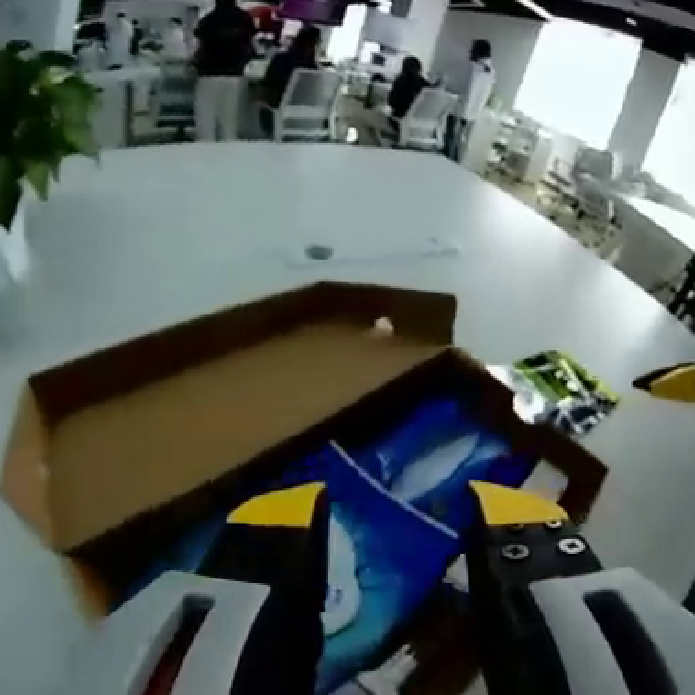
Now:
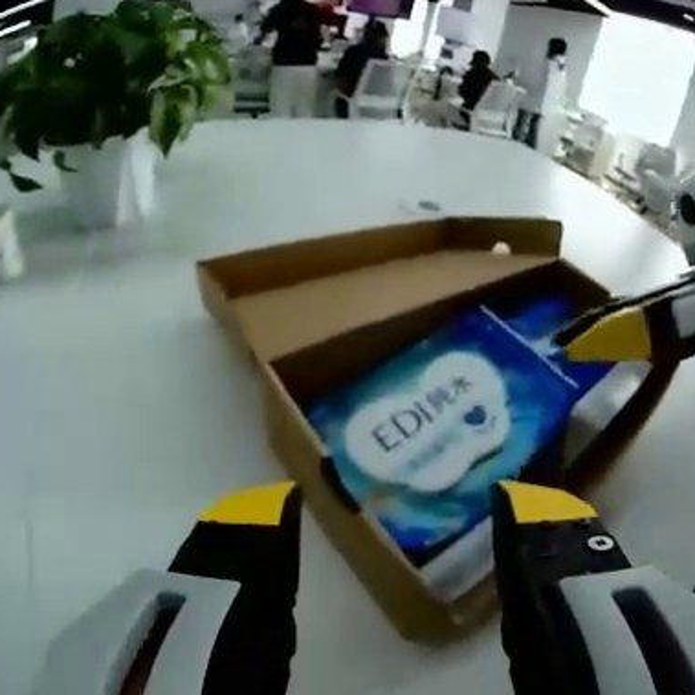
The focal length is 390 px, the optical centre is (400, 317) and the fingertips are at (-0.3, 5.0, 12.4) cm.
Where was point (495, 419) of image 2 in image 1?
[341, 591]
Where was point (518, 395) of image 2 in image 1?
[372, 557]
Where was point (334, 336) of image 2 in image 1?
[152, 508]
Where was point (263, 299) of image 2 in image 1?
[92, 421]
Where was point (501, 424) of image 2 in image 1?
[350, 596]
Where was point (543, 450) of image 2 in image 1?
[408, 617]
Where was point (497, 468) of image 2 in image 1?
[354, 641]
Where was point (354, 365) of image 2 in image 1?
[176, 528]
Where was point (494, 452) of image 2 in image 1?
[345, 627]
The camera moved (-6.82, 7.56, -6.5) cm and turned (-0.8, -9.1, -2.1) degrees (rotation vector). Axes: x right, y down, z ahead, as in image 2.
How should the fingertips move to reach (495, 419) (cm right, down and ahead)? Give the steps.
Same point in image 1: (341, 591)
Lens distortion: too large to triangulate
Depth: about 23.3 cm
Right of the camera: about 6.0 cm
Down from the camera: about 6.4 cm
Offset = (right, down, depth) - fingertips = (6.0, 6.4, 23.3) - (-0.3, 5.0, 12.4) = (6.3, 1.4, 10.9) cm
Is that point where the fingertips would close? no
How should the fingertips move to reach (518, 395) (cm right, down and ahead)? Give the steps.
Same point in image 1: (372, 557)
Lens distortion: too large to triangulate
Depth: about 24.9 cm
Right of the camera: about 7.9 cm
Down from the camera: about 5.2 cm
Offset = (right, down, depth) - fingertips = (7.9, 5.2, 24.9) - (-0.3, 5.0, 12.4) = (8.2, 0.2, 12.5) cm
Is that point where the fingertips would close? no
